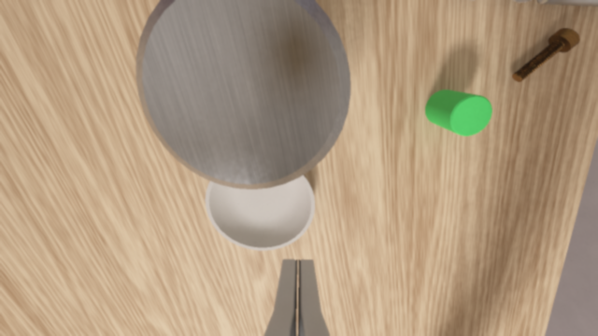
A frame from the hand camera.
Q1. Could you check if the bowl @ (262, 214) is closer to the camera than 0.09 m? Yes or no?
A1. no

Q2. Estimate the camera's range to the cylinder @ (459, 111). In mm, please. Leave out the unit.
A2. 165

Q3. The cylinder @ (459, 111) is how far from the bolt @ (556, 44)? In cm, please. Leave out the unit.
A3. 8.7

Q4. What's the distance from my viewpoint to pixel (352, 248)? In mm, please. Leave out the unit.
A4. 250

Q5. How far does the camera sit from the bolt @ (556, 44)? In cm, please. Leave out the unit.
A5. 17.6

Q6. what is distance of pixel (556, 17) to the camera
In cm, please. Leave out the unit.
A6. 17.8

